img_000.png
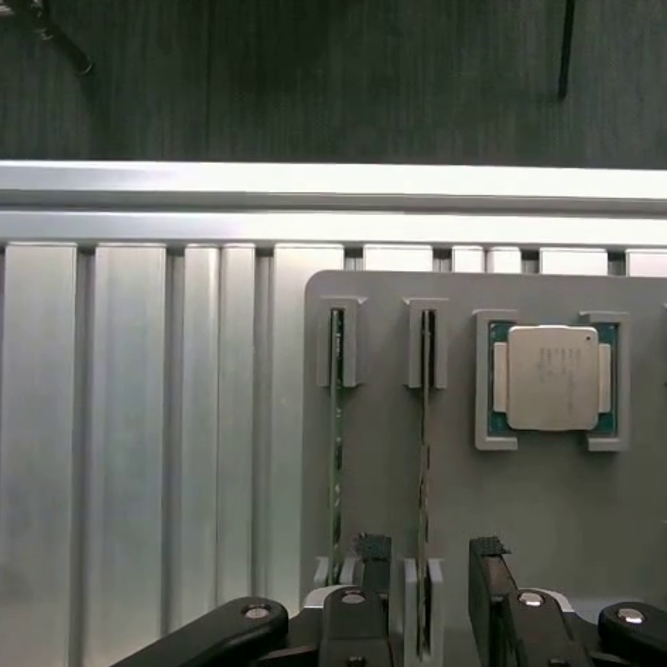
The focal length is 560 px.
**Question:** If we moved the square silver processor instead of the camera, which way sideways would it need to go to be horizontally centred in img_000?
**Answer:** left

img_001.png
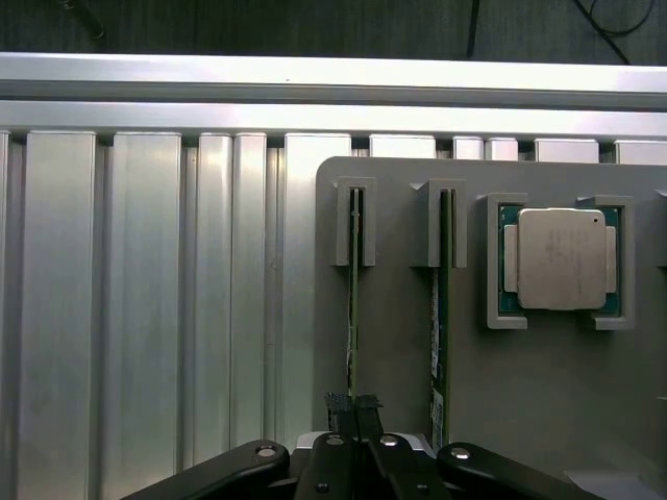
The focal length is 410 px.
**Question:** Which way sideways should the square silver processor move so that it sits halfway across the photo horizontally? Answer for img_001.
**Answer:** left

